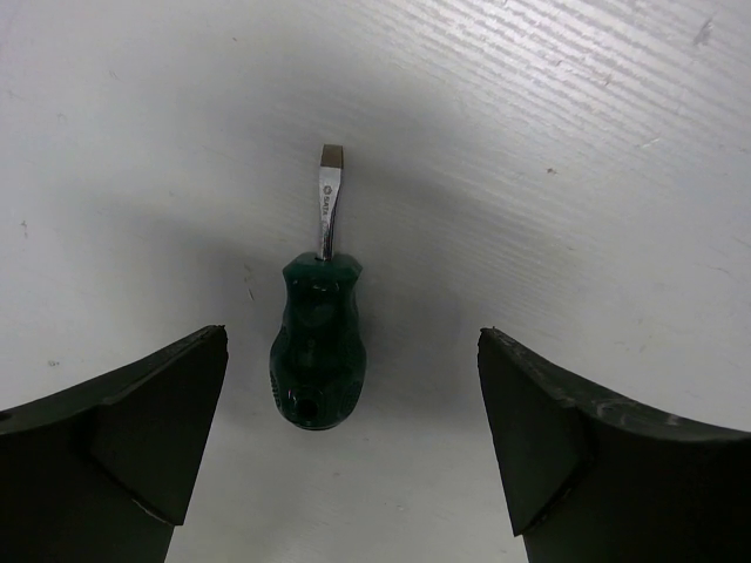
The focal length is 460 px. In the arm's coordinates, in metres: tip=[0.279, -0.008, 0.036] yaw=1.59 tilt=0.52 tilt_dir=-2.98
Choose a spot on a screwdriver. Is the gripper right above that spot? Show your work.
Screwdriver: pixel (317, 351)
Where the gripper would land: (351, 331)
Offset right in the image ≈ -0.010 m
Offset up in the image ≈ -0.005 m
Image right, in the arm's axes = (cos(yaw), sin(yaw)) = (cos(1.59), sin(1.59)) = (-0.019, 1.000)
Image up, in the arm's axes = (-sin(yaw), cos(yaw)) = (-1.000, -0.019)
Move = offset right × image right + offset up × image up = -0.010 × (-0.019, 1.000) + (-0.005) × (-1.000, -0.019) = (0.005, -0.010) m
Target = tip + move = (0.279, -0.008) + (0.005, -0.010) = (0.284, -0.018) m
Length of the move = √(0.005² + (-0.010)²) = 0.011 m
Lined up (within 0.02 m)? 0.011 < 0.02, so yes
